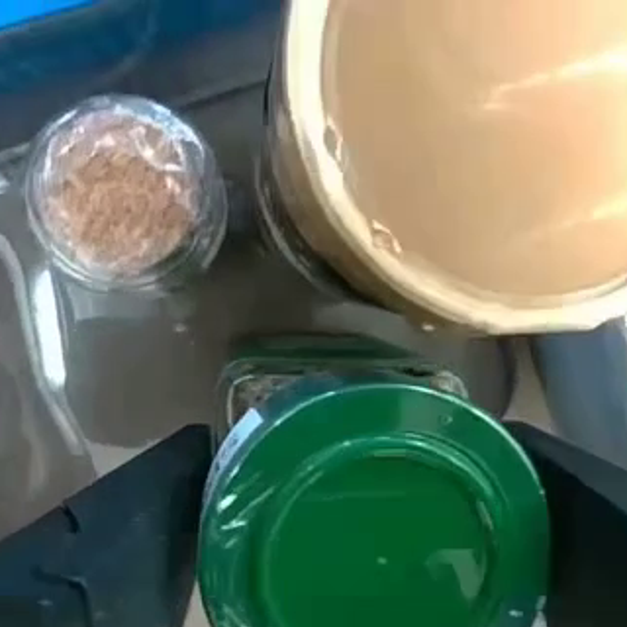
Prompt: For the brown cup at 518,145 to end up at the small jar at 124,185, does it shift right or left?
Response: left

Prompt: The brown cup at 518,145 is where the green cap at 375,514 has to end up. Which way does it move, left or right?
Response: right

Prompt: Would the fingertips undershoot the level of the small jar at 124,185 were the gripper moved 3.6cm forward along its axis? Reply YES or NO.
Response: NO.

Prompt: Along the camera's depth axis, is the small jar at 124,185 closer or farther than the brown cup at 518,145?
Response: farther

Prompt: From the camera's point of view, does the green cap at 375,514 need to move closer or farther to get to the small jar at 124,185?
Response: farther

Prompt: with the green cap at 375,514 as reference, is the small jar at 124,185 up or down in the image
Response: up

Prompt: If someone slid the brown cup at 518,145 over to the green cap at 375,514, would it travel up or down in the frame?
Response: down

